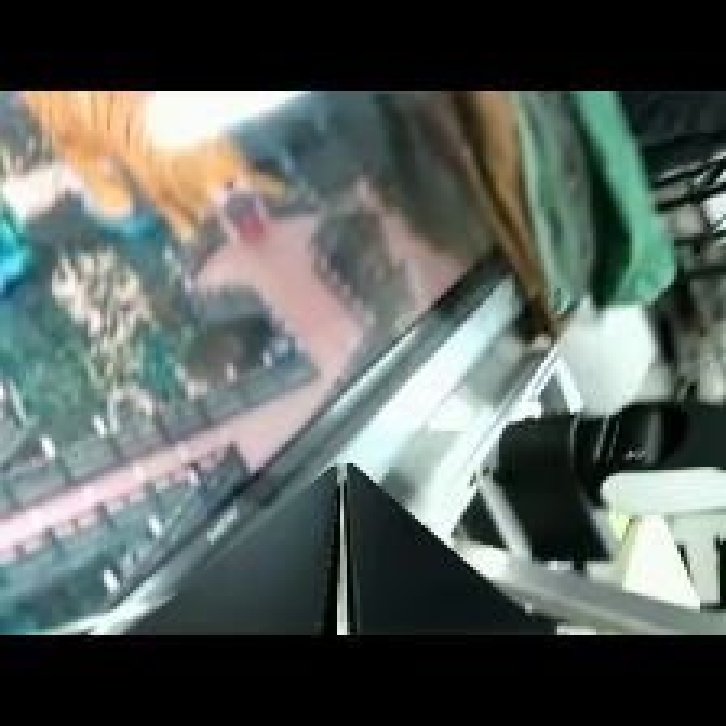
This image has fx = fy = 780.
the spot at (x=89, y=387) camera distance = 423 mm
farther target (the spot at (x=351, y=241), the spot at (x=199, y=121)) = the spot at (x=351, y=241)
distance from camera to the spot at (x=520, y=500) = 696 mm
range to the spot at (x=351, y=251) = 628 mm
